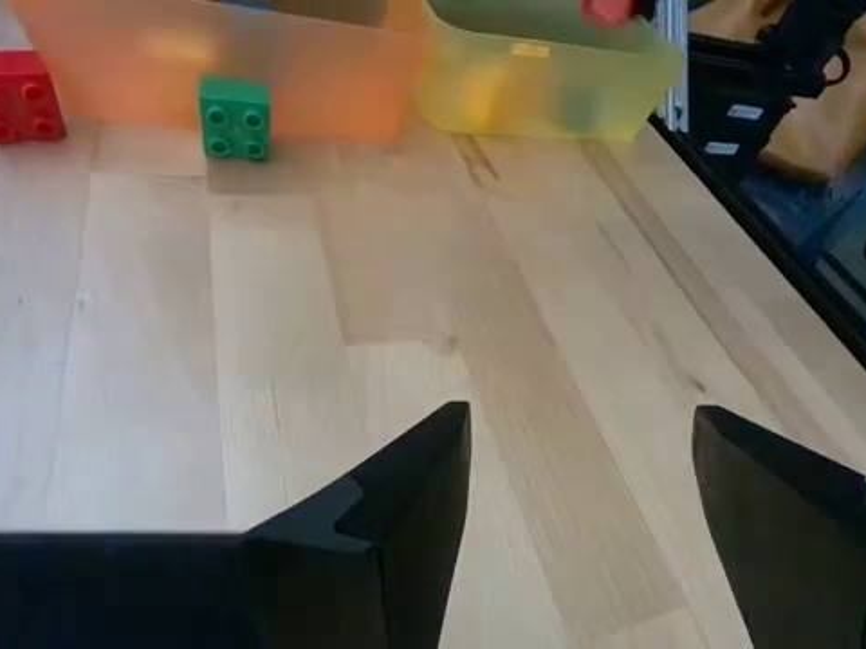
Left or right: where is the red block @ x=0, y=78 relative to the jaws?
left
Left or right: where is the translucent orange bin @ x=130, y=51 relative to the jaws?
left
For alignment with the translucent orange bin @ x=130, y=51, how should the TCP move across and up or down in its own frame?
left 18.9 centimetres and up 8.6 centimetres
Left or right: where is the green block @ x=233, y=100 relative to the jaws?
left
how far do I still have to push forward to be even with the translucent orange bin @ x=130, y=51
19.9 centimetres
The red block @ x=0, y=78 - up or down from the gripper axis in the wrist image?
up
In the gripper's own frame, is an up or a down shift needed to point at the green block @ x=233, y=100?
up
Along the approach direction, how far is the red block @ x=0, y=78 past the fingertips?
16.7 centimetres
